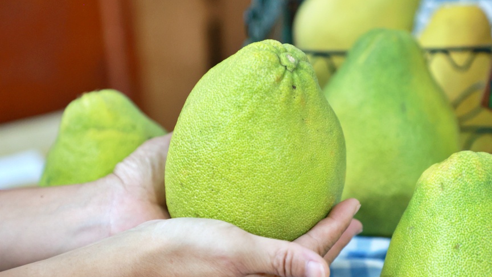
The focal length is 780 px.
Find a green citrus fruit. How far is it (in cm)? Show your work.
Pixel: (257, 146)
Edges: (242, 226), (276, 41)
Size in the image = sqrt((276 - 242)^2 + (226 - 41)^2) = 188 px
Real size ≈ 12.3 cm
Distance = focal length * real size / size in the image = 780 * 12.3 / 188 = 51.0 cm
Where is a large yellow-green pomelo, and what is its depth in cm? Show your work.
Pixel: (389, 125)
Edges: (389, 29), (389, 234)
Size in the image = 234 - 29 = 205 px
Real size ≈ 18.2 cm
Distance = focal length * real size / size in the image = 780 * 18.2 / 205 = 69.2 cm
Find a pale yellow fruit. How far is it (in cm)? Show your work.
Pixel: (466, 73)
Edges: (447, 5), (487, 152)
Size in the image = sqrt((487 - 447)^2 + (152 - 5)^2) = 152 px
Real size ≈ 16.6 cm
Distance = focal length * real size / size in the image = 780 * 16.6 / 152 = 85.2 cm
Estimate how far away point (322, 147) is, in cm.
51.7
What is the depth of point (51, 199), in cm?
65.1
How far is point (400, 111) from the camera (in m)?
0.681
